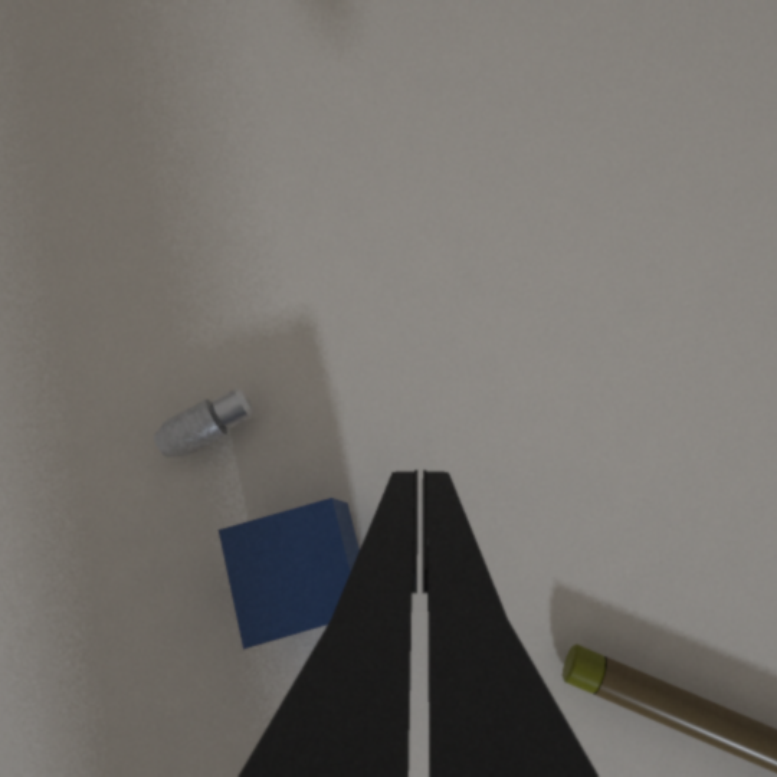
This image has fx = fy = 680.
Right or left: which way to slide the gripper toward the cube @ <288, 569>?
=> Left.
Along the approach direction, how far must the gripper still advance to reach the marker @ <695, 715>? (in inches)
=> Approximately 0.8 in.
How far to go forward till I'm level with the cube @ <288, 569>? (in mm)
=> Approximately 35 mm.
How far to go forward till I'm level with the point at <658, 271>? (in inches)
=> Approximately 5.5 in.
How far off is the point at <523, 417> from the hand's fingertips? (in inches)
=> Approximately 4.5 in.
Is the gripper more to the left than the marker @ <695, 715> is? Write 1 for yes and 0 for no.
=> 1
